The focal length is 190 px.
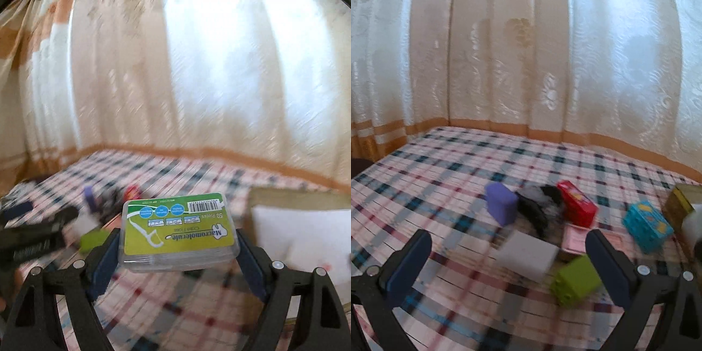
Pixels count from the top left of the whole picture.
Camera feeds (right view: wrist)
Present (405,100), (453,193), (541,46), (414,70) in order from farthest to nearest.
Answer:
(405,100)
(414,70)
(541,46)
(453,193)

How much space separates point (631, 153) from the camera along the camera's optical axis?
40.5 centimetres

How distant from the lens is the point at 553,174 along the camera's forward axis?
31.6 centimetres

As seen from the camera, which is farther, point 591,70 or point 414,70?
point 414,70

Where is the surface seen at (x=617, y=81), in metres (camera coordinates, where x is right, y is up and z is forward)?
(0.213, 0.212, 0.349)

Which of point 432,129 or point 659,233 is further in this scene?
point 432,129

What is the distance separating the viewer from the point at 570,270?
0.437ft

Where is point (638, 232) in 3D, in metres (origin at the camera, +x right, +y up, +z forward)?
(0.143, -0.070, 0.195)

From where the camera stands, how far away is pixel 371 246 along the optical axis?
0.473ft

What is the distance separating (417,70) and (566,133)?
423 mm

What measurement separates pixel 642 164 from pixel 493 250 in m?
0.397

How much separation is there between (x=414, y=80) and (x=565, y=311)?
0.568m

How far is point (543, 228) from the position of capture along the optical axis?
18.4cm

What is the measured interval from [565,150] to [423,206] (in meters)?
0.307

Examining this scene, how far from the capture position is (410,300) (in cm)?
11.2

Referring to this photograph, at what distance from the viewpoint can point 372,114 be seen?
0.433m

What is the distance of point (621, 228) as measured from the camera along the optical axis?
0.716 feet

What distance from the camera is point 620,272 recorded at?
0.067 metres

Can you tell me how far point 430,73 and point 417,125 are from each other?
0.164m

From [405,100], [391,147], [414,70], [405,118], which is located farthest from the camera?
[391,147]

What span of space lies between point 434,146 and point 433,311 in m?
0.343

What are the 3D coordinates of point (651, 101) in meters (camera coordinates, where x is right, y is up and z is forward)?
(0.285, 0.163, 0.322)
